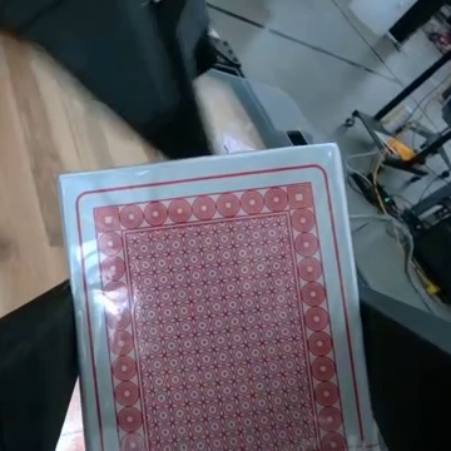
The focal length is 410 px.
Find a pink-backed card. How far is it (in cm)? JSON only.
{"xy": [222, 365], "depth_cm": 8.8}
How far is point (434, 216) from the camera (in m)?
2.89
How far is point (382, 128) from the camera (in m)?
3.45
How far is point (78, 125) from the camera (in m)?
0.42
